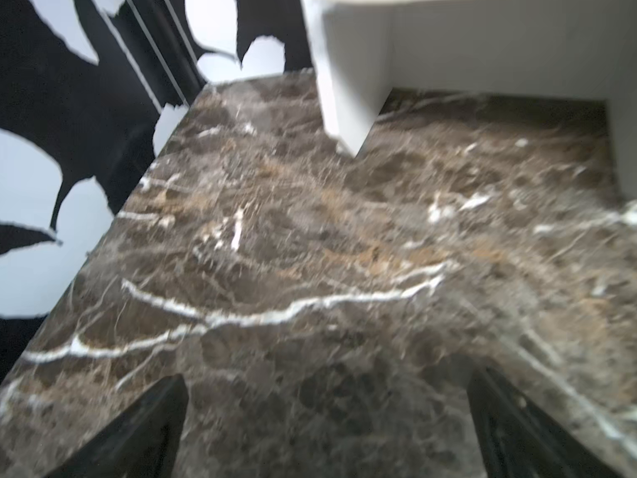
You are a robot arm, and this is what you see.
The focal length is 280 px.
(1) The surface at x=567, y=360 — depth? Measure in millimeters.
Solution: 133 millimeters
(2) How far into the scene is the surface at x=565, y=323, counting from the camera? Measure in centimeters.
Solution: 14 centimeters
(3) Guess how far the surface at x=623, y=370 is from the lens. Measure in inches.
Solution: 5 inches
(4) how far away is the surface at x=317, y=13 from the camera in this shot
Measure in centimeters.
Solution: 14 centimeters
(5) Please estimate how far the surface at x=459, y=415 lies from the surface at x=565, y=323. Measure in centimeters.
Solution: 7 centimeters
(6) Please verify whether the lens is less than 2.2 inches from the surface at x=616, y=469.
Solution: no
